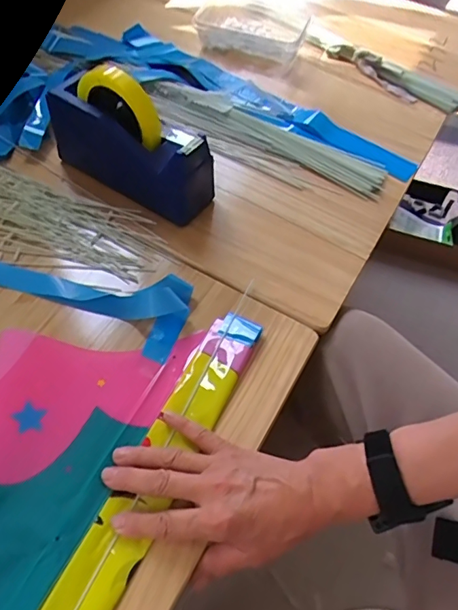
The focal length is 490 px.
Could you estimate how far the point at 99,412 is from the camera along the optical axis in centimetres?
44.5

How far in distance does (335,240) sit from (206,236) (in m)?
0.154

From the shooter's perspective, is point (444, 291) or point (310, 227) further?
point (444, 291)

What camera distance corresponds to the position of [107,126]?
1.776 ft

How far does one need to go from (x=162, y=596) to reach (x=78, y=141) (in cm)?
48.7

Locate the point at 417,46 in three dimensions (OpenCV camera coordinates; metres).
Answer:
(0.332, -0.456, 0.859)

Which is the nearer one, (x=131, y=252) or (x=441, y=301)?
(x=131, y=252)

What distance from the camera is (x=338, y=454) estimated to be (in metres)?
0.393

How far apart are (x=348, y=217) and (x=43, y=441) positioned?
0.428 m

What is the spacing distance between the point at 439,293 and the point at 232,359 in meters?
0.882

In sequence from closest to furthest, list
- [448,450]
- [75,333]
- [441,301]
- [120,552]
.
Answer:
[448,450], [120,552], [75,333], [441,301]

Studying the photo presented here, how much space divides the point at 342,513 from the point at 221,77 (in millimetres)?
657

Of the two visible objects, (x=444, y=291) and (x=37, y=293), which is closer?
(x=37, y=293)

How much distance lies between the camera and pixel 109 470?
0.415 metres

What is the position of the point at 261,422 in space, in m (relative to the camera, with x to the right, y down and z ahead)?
(0.030, 0.111, 0.458)

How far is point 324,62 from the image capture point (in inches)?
31.17

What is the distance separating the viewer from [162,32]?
0.851m

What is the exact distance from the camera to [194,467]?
406mm

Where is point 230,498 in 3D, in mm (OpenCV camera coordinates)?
(1, 150, 377)

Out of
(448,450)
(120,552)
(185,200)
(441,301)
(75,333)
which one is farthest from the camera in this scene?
(441,301)

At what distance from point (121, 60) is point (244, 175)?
0.290 m

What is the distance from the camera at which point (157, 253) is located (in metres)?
0.558

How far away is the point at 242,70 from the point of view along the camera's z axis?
797mm
